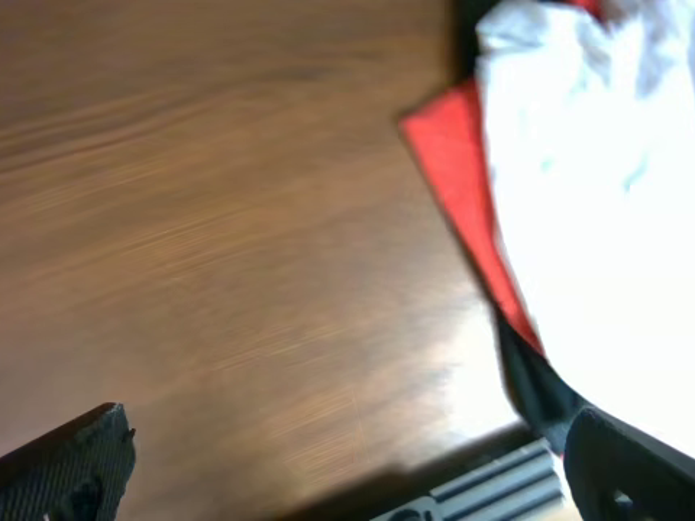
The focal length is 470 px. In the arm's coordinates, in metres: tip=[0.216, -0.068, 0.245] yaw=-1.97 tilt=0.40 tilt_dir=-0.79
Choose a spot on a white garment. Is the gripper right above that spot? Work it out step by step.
White garment: pixel (646, 110)
Going straight down, the gripper lands at: (293, 285)
Gap right in the image ≈ 0.262 m
Gap up in the image ≈ 0.133 m
Image right, in the arm's axes = (cos(yaw), sin(yaw)) = (cos(-1.97), sin(-1.97)) = (-0.389, -0.921)
Image up, in the arm's axes = (-sin(yaw), cos(yaw)) = (0.921, -0.389)
Move = gap right × image right + gap up × image up = 0.262 × (-0.389, -0.921) + 0.133 × (0.921, -0.389) = (0.021, -0.293) m
Goal = tip + move = (0.216, -0.068) + (0.021, -0.293) = (0.237, -0.361) m
Length of the move = √(0.021² + (-0.293)²) = 0.294 m
Lined up (within 0.02 m)? 0.294 ≥ 0.02, so no
